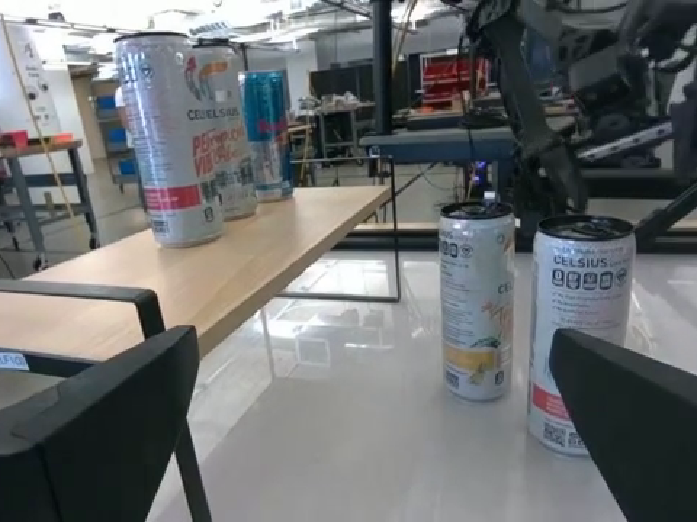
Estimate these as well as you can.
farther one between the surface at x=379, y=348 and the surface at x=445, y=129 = the surface at x=445, y=129
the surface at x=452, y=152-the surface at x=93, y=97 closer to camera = the surface at x=452, y=152
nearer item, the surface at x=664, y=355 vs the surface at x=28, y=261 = the surface at x=664, y=355
